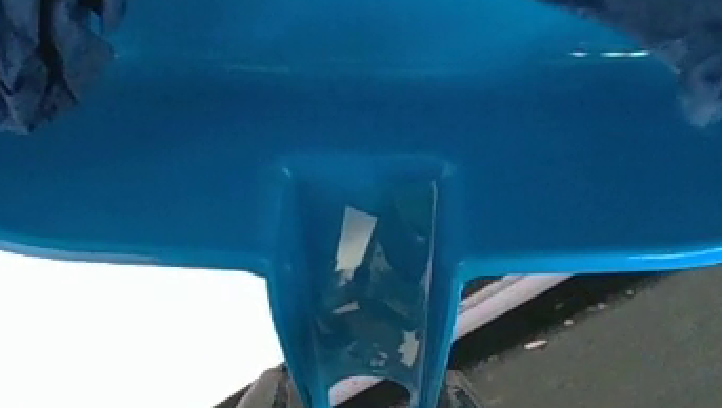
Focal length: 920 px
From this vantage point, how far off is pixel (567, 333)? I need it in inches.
7.2

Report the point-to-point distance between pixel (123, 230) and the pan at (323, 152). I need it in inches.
1.0

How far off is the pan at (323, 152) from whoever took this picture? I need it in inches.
4.3

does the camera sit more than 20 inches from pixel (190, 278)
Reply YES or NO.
NO

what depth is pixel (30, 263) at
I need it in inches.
6.5

